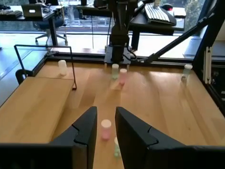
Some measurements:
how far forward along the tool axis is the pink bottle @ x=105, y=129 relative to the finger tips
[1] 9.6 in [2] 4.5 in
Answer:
[1] 9.6 in
